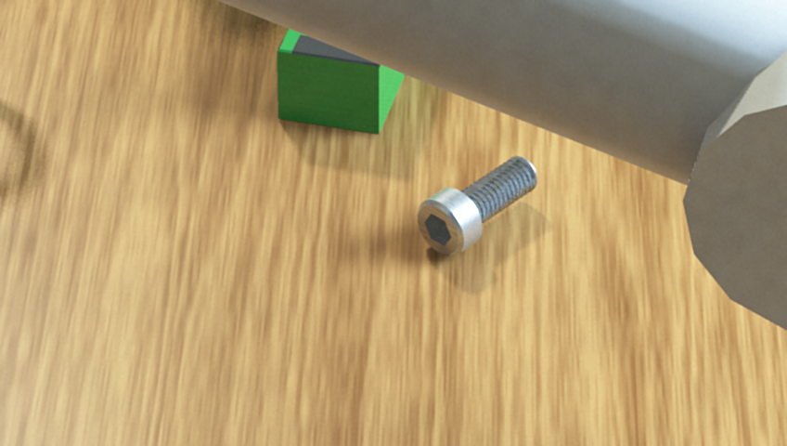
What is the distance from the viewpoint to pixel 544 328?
1306 millimetres

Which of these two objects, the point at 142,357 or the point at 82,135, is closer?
the point at 142,357

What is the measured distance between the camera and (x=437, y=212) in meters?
1.330

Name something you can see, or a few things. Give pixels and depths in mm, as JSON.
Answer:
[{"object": "bolt", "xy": [473, 205], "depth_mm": 1332}]

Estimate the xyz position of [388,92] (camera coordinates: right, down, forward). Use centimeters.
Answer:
(-0.2, -5.4, 141.0)

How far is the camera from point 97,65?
1.444 metres

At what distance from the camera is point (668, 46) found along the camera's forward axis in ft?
3.214

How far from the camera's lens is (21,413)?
126.4cm

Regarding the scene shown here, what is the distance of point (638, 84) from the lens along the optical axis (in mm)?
982

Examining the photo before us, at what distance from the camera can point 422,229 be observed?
4.401ft

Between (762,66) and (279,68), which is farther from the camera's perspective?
(279,68)

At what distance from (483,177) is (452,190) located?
23 millimetres

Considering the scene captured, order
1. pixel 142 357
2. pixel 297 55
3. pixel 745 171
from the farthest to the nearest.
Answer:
pixel 297 55 > pixel 142 357 > pixel 745 171

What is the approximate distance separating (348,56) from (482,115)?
6.7 centimetres

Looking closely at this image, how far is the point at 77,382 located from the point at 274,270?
0.099 metres

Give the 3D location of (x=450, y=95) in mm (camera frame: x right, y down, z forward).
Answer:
(24, -54, 1429)

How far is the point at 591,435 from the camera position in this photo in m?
1.257

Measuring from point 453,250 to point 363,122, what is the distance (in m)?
0.094
